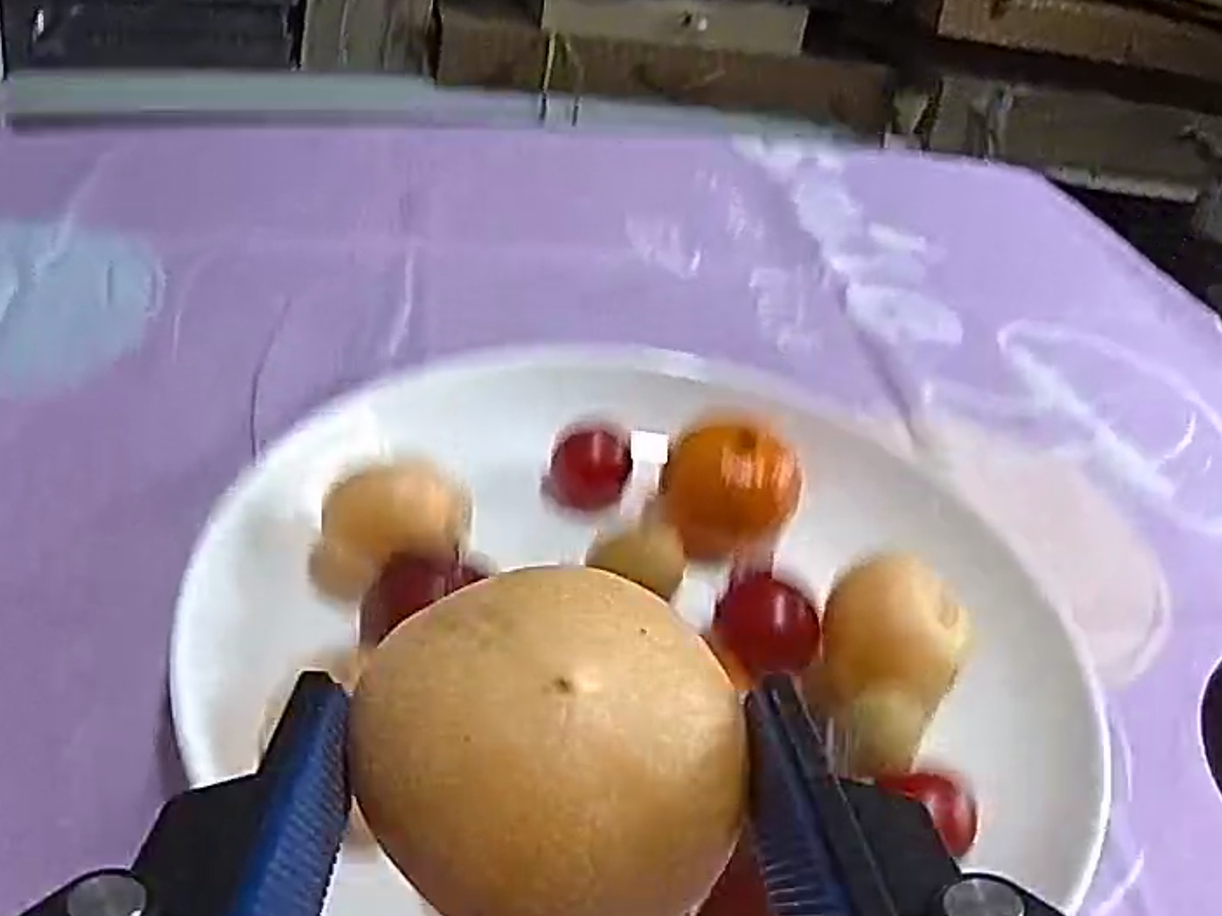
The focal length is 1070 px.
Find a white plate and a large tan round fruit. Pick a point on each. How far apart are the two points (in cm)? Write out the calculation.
White plate: at (1022, 722), depth: about 28.8 cm
Large tan round fruit: at (548, 730), depth: about 10.7 cm
Offset in the image plane: about 15.1 cm
Depth offset = 28.8 - 10.7 = 18.1 cm
Distance = sqrt(offset in the image plane^2 + depth offset^2) = sqrt(15.1^2 + 18.1^2) = 23.6 cm
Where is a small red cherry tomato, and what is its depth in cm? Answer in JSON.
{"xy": [588, 471], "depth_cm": 34.5}
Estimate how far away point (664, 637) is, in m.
0.119
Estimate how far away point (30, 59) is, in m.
1.203
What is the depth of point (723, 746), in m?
0.113
